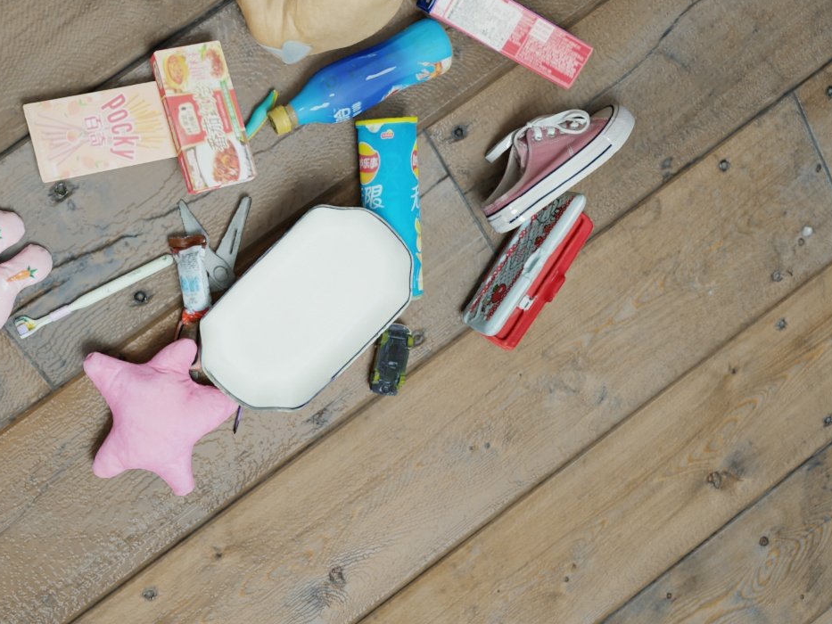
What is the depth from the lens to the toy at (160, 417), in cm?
94.4
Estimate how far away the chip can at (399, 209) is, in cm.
95.8
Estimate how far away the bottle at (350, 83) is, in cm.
92.4
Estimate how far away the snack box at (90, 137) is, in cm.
89.0
